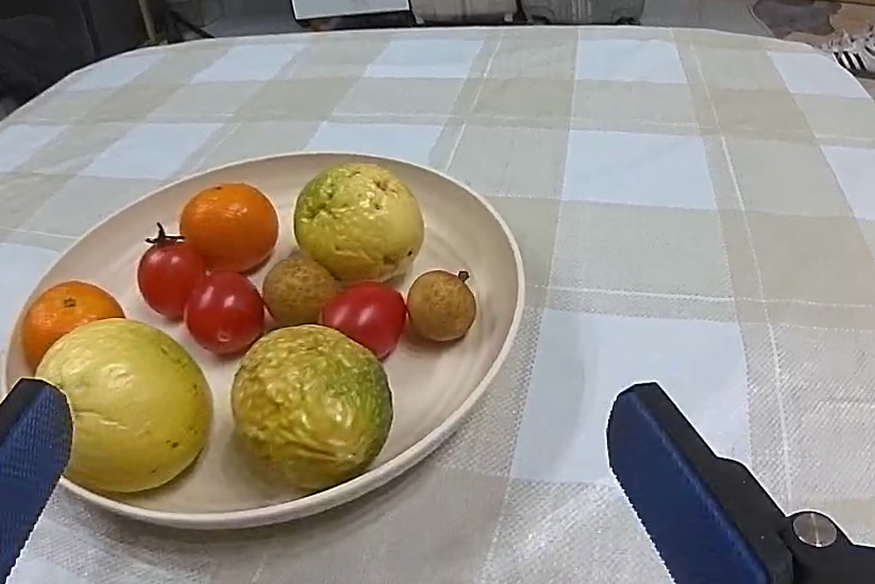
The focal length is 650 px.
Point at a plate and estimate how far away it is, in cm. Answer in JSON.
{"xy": [223, 489], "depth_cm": 19.4}
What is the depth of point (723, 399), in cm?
19.0
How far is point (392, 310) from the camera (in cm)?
22.8
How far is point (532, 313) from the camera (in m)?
0.245
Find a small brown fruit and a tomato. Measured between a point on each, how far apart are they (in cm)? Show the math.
Small brown fruit: pixel (442, 302), depth ~ 22.3 cm
Tomato: pixel (365, 312), depth ~ 22.6 cm
Offset in the image plane ~ 2.7 cm
Depth offset = 22.6 - 22.3 = 0.3 cm
Distance = sqrt(offset in the image plane**2 + depth offset**2) = sqrt(2.7**2 + 0.3**2) = 2.7 cm
